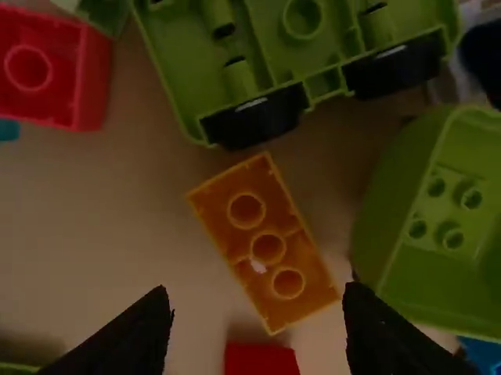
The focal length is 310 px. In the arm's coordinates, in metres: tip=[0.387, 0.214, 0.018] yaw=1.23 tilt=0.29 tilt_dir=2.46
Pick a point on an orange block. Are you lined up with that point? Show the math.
Orange block: at (268, 269)
Going straight down, the gripper lands at: (253, 272)
Gap right in the picture ≈ 0.005 m
Gap up in the picture ≈ 0.001 m
Picture right, in the arm's axes = (cos(yaw), sin(yaw)) = (cos(1.23), sin(1.23)) = (0.334, 0.942)
Picture up, in the arm's axes = (-sin(yaw), cos(yaw)) = (-0.942, 0.334)
Move = gap right × picture right + gap up × picture up = 0.005 × (0.334, 0.942) + 0.001 × (-0.942, 0.334) = (0.001, 0.005) m
Target = tip + move = (0.387, 0.214) + (0.001, 0.005) = (0.388, 0.219) m
Length of the move = √(0.001² + 0.005²) = 0.005 m
Lined up (within 0.02 m)? 0.005 < 0.02, so yes
